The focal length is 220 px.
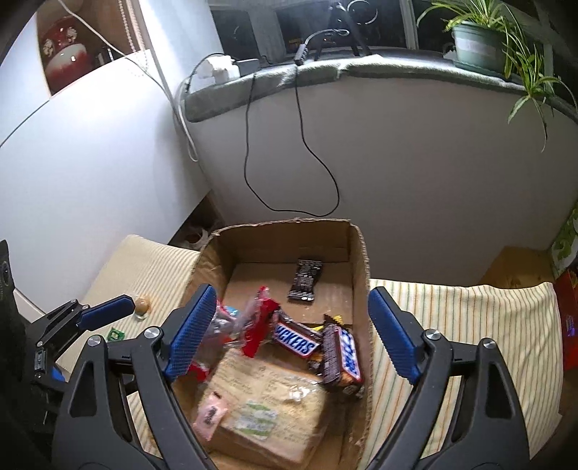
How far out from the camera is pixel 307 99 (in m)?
0.388

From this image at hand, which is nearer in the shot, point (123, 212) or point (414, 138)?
point (414, 138)

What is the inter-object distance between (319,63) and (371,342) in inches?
17.47

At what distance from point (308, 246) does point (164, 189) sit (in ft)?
1.605

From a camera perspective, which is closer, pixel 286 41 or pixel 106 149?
pixel 106 149

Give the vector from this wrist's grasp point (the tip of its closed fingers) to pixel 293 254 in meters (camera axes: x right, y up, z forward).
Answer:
(0.002, 0.006, 0.135)

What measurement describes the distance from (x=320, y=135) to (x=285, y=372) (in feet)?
1.410

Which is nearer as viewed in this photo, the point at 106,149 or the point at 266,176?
the point at 106,149

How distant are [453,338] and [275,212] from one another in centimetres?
56.8

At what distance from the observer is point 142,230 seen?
1.614 feet

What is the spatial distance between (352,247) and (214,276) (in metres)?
0.162

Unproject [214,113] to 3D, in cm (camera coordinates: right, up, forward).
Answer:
(-19.1, 28.9, 47.9)

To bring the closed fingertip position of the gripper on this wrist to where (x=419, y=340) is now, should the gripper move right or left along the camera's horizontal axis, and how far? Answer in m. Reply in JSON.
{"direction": "right", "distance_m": 0.047}

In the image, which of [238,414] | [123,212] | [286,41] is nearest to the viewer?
[238,414]

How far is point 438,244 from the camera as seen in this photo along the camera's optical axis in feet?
1.715

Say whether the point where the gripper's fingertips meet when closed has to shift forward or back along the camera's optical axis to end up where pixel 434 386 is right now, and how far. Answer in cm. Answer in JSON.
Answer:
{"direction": "back", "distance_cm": 8.6}

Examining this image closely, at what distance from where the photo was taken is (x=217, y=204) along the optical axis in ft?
2.457

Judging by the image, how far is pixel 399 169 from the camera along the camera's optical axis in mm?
426

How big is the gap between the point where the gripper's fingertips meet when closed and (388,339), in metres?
0.064

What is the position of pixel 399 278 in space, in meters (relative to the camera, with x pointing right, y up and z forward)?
(0.371, -0.170, 0.683)

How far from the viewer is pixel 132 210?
455 mm

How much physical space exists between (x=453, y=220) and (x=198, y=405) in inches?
24.05

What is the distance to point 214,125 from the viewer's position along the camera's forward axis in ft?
1.661

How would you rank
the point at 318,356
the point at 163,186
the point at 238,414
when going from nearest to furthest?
1. the point at 238,414
2. the point at 318,356
3. the point at 163,186

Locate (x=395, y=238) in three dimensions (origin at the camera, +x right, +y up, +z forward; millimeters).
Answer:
(291, -25, 570)

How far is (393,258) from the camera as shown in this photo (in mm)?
628

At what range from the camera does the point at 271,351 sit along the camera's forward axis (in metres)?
0.195
